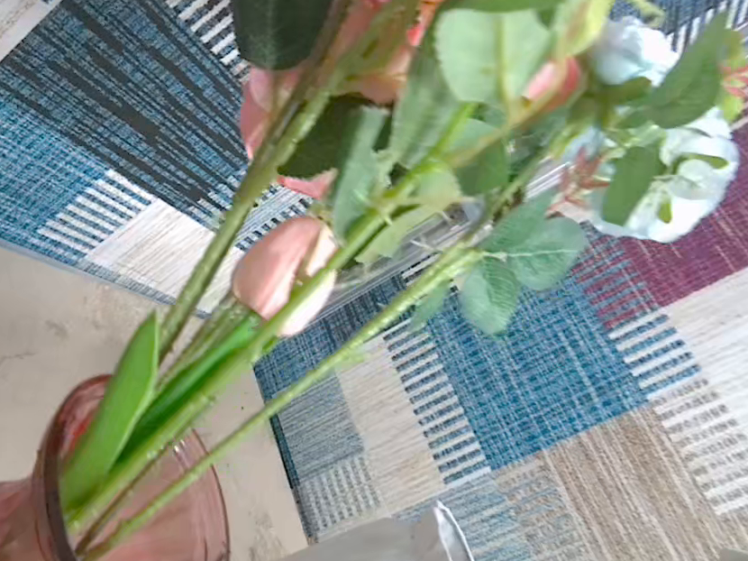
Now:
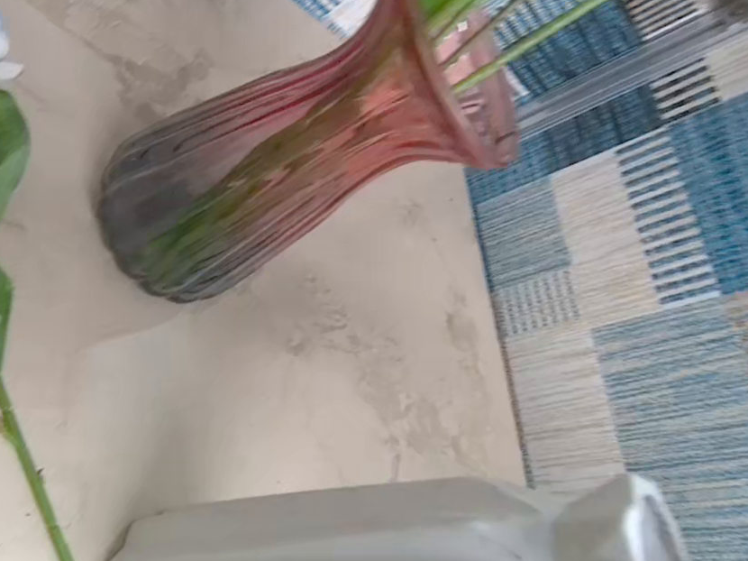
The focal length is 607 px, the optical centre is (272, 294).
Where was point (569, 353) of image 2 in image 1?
hidden
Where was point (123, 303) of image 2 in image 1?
out of view
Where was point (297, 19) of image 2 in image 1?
[46, 277]
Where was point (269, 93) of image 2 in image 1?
out of view
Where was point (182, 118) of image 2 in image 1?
out of view
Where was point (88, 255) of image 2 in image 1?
out of view
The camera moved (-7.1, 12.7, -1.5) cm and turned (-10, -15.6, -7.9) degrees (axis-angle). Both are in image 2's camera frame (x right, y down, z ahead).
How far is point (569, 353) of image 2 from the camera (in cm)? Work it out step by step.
Match in image 1: hidden, so can't triangulate
Estimated depth: about 79.8 cm
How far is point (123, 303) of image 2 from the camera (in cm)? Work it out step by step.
Match in image 1: out of view, so can't triangulate
Estimated depth: about 35.6 cm
